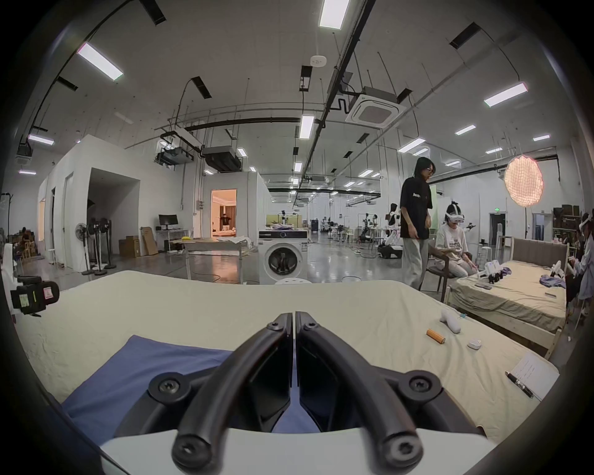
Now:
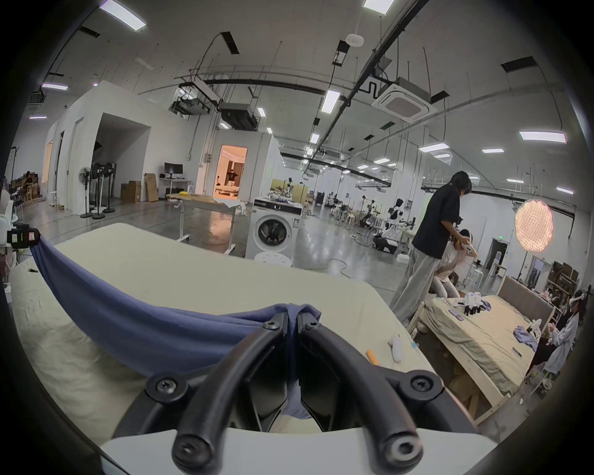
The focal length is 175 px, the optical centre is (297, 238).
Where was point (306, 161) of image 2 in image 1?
[294, 192]
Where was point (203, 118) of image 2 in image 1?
[188, 167]
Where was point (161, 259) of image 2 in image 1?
[179, 297]
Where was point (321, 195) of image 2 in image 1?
[315, 222]
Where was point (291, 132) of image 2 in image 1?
[274, 167]
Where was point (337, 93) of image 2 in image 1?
[311, 117]
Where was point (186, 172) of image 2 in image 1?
[181, 222]
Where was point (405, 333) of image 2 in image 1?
[450, 309]
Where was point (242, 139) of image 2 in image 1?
[229, 181]
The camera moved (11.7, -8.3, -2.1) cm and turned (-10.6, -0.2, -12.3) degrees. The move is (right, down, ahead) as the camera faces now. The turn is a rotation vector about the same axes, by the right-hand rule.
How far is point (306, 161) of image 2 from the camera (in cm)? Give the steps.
Match in image 1: (294, 192)
Lens distortion: small
Without the rotation = (294, 192) rotated by (10.6, 0.2, 12.3) degrees = (309, 156)
Shift in y = 156 - 161 = -5 px, too small to triangulate
Estimated depth ≈ 777.6 cm
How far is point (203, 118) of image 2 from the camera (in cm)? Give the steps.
Match in image 1: (188, 167)
Lens distortion: too large to triangulate
Estimated depth ≈ 497.1 cm
